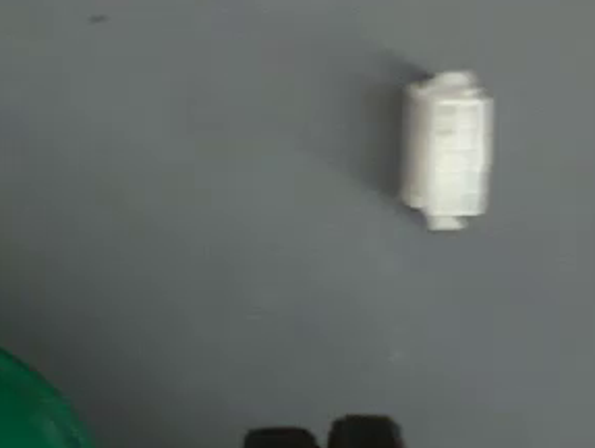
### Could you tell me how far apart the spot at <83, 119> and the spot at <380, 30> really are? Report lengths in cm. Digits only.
6.4

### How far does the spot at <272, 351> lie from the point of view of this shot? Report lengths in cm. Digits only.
27.0

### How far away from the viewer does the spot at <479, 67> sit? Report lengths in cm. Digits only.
26.3

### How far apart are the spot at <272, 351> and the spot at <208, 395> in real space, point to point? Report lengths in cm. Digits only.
1.7

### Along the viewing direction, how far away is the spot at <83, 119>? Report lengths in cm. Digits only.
25.6

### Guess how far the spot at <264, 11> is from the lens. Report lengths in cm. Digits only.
25.5

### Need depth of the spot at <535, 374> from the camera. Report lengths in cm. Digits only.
27.8

